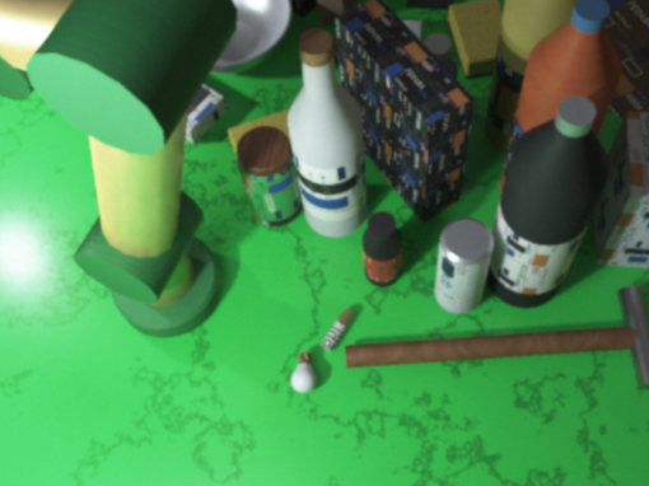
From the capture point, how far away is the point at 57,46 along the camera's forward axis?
0.470 metres

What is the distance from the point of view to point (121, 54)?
471mm

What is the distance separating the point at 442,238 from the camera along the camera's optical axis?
820mm

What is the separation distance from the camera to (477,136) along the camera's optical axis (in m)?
1.028

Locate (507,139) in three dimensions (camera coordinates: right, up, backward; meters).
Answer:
(0.220, 0.125, -0.985)

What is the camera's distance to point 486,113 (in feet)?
3.296

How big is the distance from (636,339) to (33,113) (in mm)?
799

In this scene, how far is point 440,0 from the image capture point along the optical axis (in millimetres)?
1126

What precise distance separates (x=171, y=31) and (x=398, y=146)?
0.454 metres

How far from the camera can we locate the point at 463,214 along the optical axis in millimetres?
979

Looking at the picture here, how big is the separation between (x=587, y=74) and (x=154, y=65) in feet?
1.416

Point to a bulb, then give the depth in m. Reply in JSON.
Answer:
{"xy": [303, 374], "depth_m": 0.875}

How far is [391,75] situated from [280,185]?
0.175 meters

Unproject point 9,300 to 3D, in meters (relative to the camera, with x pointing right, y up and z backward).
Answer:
(-0.368, -0.068, -0.971)

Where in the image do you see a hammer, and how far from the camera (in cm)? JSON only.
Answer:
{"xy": [531, 345], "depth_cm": 87.3}

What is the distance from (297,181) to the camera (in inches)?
36.91
